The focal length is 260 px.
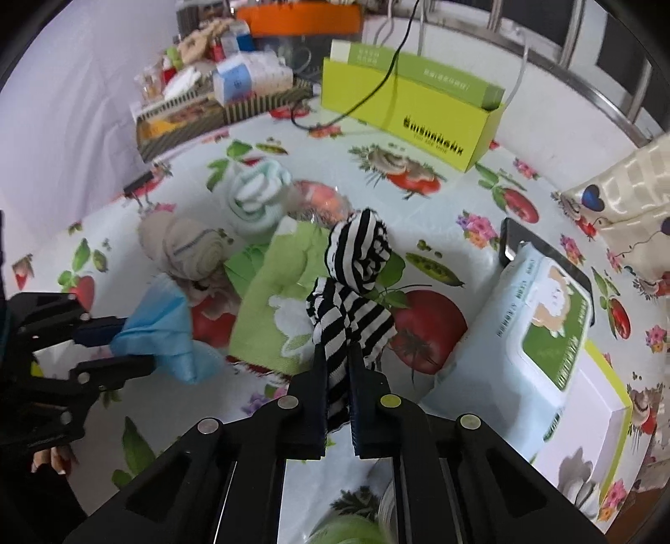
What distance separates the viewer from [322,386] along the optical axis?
0.087 m

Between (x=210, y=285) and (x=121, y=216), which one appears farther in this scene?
(x=121, y=216)

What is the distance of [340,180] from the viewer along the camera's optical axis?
26.0cm

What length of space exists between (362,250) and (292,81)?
18.15 inches

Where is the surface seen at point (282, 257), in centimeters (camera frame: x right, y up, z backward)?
(-3.2, 1.7, -16.0)

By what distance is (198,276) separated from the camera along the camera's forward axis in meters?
0.176

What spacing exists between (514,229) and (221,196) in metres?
0.288

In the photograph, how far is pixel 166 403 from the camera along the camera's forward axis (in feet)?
0.466

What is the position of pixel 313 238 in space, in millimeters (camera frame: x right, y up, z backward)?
(-13, 30, -167)

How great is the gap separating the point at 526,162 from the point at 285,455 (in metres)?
0.529

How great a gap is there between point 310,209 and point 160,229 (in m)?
0.122

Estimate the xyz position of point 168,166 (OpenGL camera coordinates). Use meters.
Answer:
(-0.232, 0.166, -0.279)

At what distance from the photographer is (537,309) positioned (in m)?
0.120

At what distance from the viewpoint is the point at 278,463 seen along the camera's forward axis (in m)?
0.056

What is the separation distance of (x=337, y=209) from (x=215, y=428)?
0.584 ft

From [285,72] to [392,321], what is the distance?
487 millimetres

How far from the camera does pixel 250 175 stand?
6.58 inches

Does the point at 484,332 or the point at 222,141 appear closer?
the point at 484,332

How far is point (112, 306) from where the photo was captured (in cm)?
17.6

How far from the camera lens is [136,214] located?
234 mm

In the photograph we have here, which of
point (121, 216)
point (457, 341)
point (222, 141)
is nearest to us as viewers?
point (457, 341)

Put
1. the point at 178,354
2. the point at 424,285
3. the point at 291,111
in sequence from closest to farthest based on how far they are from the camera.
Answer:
the point at 178,354 → the point at 424,285 → the point at 291,111
